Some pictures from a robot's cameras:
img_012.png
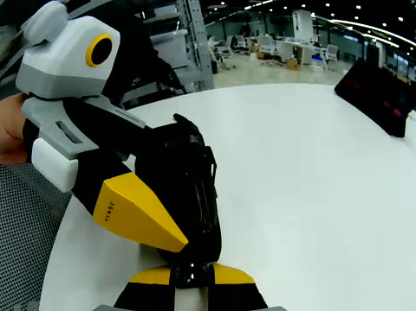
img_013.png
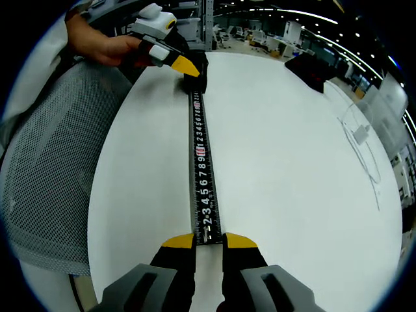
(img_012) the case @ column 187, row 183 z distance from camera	0.106 meters
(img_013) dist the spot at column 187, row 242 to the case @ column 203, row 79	0.255 meters
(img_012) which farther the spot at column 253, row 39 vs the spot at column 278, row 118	the spot at column 253, row 39
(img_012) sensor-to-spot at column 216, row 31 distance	4.505 meters
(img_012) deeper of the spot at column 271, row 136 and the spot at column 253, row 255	the spot at column 271, row 136
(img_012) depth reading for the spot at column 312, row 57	3.447 meters
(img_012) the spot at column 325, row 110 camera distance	0.302 meters
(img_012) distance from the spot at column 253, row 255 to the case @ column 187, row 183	0.076 meters
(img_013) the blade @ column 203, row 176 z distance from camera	0.148 meters
